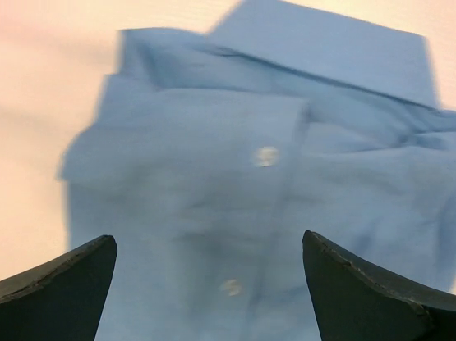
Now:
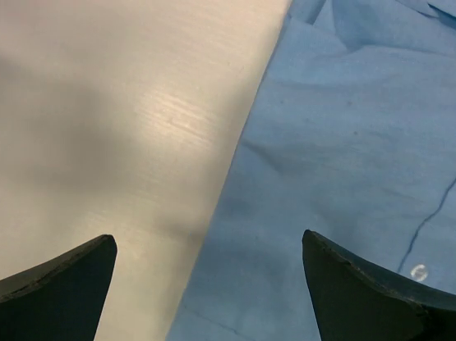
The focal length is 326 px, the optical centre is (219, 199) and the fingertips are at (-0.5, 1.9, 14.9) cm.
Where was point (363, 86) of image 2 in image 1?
[175, 122]
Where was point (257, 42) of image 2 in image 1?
[81, 101]
